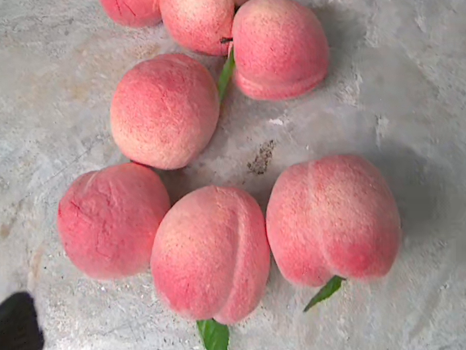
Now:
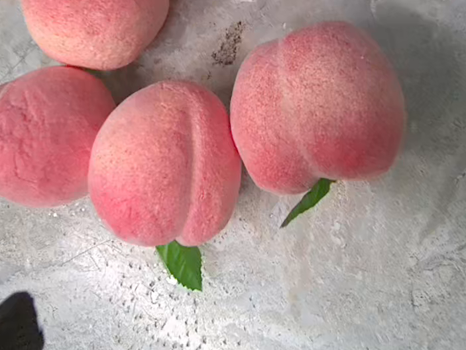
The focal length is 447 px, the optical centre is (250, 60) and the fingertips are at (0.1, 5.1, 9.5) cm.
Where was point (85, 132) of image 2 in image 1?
[150, 219]
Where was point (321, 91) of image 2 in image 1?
[339, 207]
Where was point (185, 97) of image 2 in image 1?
[234, 200]
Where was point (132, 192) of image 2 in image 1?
[191, 272]
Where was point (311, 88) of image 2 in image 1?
[332, 204]
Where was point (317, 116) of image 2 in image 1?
[336, 226]
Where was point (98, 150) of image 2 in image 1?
[165, 235]
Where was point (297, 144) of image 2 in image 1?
[320, 246]
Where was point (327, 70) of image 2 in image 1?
[345, 192]
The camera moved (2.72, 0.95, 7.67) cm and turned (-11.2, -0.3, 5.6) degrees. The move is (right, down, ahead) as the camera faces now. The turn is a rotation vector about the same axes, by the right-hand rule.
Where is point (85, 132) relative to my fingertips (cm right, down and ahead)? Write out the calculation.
In image 1: (150, 219)
Lens distortion: small
Without the rotation = (150, 219) rotated by (11.2, 0.3, -5.6) degrees = (168, 134)
Shift in x = 168 - 85 = 83 px
Pixels from centre = 168 - 250 = -82 px
Depth = (focal length * move right - pixels from centre * move ahead) / shift = (447 * 2.72 - (-82) * 7.67) / 83 = (1215.84 - (-628.94)) / 83 = 1844.78 / 83 = 22.2 cm
Right of the camera ~ -8.3 cm
Down from the camera ~ 3.3 cm
Offset = (right, down, depth) - fingertips = (-8.3, 3.3, 22.2) - (0.1, 5.1, 9.5) = (-8.4, -1.8, 12.7) cm
Between the fingers? no
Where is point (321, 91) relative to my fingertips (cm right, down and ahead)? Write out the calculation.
In image 1: (339, 207)
Lens distortion: small
Without the rotation = (339, 207) rotated by (11.2, 0.3, -5.6) degrees = (347, 106)
Shift in x = 347 - 321 = 26 px
Pixels from centre = 347 - 250 = 97 px
Depth = (focal length * move right - pixels from centre * move ahead) / shift = (447 * 2.72 - 97 * 7.67) / 26 = (1215.84 - 743.99) / 26 = 471.85 / 26 = 18.1 cm
Right of the camera = (x - centre x) * depth / focal length = (321 - 250) * 18.1 / 447 = 2.9 cm
Down from the camera = (y - centre y) * depth / focal length = (91 - 60) * 18.1 / 447 = 1.3 cm
Offset = (right, down, depth) - fingertips = (2.9, 1.3, 18.1) - (0.1, 5.1, 9.5) = (2.8, -3.8, 8.6) cm
Between the fingers? no
